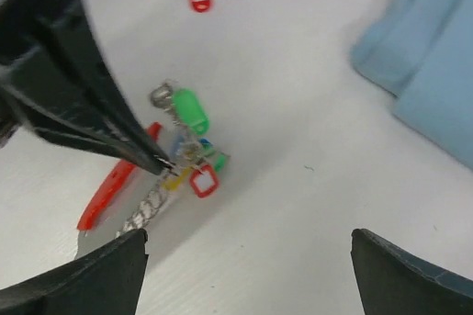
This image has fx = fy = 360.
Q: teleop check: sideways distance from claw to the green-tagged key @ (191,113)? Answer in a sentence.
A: The side offset from the fingertips to the green-tagged key @ (191,113) works out to 5.5 cm left.
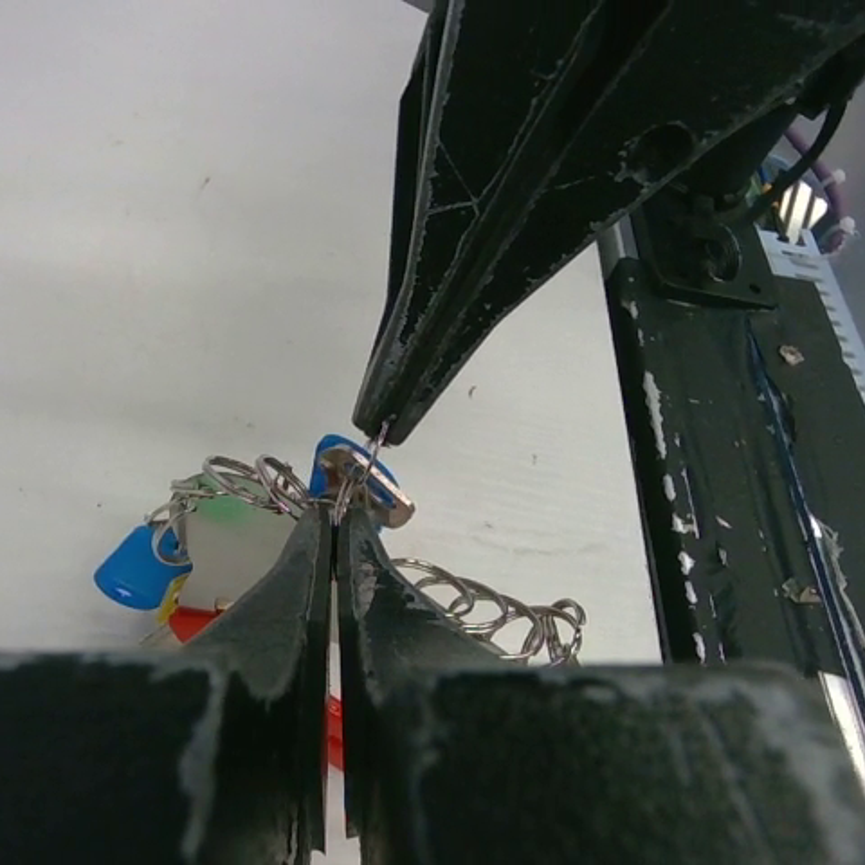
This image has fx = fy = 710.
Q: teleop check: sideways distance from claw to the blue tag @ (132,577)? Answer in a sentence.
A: The side offset from the fingertips to the blue tag @ (132,577) works out to 6.0 cm left.
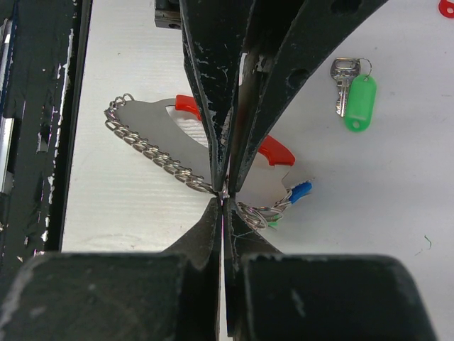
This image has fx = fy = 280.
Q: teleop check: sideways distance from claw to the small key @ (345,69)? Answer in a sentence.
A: The side offset from the fingertips to the small key @ (345,69) works out to 10.5 cm right.
